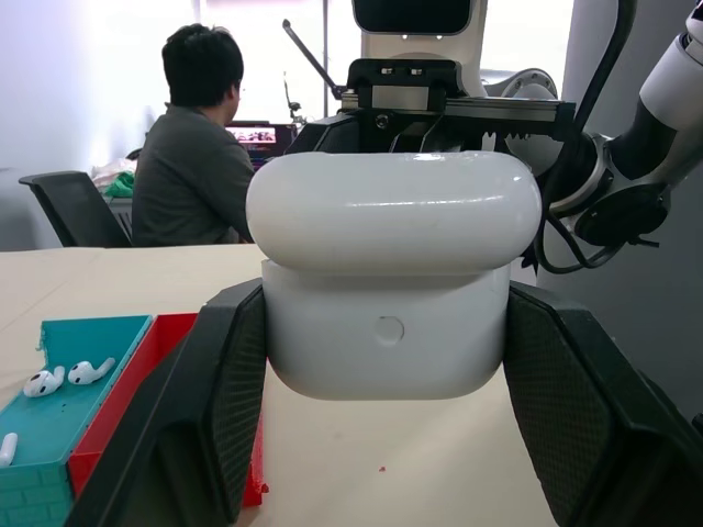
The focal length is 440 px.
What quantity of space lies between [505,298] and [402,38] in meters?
0.113

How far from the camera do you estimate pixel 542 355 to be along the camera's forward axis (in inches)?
3.05

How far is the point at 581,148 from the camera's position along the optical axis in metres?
0.273

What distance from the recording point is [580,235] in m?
0.309

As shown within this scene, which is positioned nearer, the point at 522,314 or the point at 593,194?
the point at 522,314

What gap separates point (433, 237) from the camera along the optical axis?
0.244 feet

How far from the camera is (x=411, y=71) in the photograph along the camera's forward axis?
151mm

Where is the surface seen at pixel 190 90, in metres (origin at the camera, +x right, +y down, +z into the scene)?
(-0.371, -0.415, 1.011)

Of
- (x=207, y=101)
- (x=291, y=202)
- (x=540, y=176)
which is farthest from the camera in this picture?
(x=207, y=101)

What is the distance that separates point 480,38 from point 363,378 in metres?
0.134

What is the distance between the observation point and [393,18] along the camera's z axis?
15.3cm

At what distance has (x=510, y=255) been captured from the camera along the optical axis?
0.252 feet

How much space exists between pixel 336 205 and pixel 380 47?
0.110 m

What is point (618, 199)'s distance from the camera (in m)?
0.291

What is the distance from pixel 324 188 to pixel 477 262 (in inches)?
1.19

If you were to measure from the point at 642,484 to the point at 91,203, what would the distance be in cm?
120.1

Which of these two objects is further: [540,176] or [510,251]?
[540,176]

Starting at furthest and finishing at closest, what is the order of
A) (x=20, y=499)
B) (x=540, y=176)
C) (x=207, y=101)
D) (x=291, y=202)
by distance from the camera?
(x=207, y=101) > (x=540, y=176) > (x=20, y=499) > (x=291, y=202)

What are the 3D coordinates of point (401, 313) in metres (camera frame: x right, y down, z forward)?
(0.011, 0.009, 0.085)

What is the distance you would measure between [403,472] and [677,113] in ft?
0.906

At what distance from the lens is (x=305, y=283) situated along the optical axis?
85 millimetres

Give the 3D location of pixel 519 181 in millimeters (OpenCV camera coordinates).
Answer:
(31, -15, 77)

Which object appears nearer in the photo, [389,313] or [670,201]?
[389,313]
